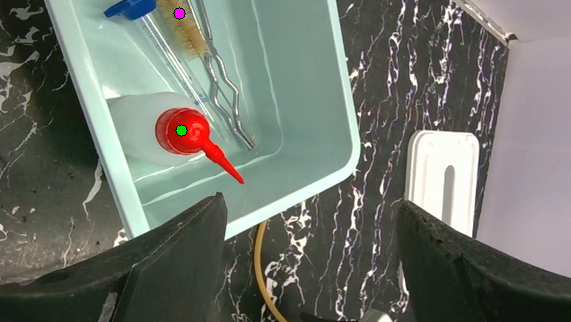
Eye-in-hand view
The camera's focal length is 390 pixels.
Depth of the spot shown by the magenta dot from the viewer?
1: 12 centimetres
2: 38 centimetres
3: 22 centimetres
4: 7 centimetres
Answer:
2
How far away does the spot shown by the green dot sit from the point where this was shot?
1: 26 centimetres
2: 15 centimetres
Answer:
1
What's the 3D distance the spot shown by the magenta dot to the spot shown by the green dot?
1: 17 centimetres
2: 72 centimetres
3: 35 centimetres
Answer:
1
